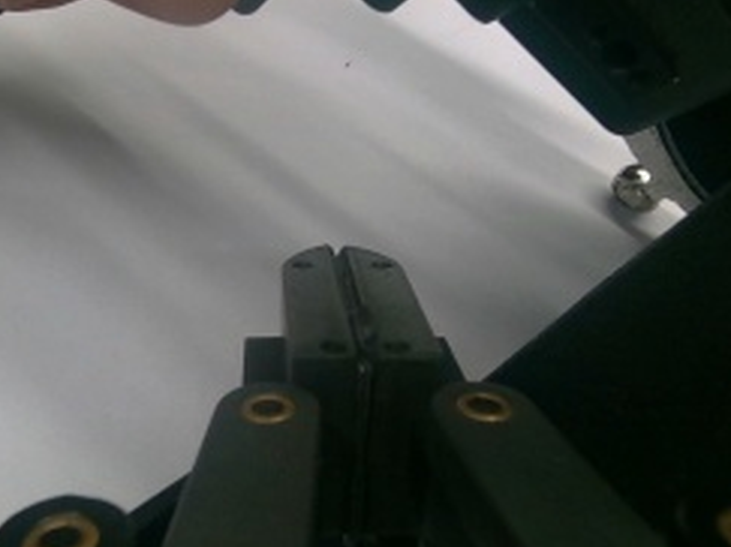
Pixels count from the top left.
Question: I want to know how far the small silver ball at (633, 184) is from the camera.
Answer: Seen from the camera, the small silver ball at (633, 184) lies at a depth of 17.2 cm.

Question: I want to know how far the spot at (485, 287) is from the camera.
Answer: Seen from the camera, the spot at (485, 287) lies at a depth of 15.1 cm.

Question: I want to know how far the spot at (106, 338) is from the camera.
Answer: Seen from the camera, the spot at (106, 338) lies at a depth of 12.3 cm.

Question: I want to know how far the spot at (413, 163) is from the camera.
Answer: Seen from the camera, the spot at (413, 163) lies at a depth of 16.8 cm.

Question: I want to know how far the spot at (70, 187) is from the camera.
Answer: Seen from the camera, the spot at (70, 187) lies at a depth of 14.1 cm.

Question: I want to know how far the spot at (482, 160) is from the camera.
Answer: Seen from the camera, the spot at (482, 160) lies at a depth of 17.4 cm.

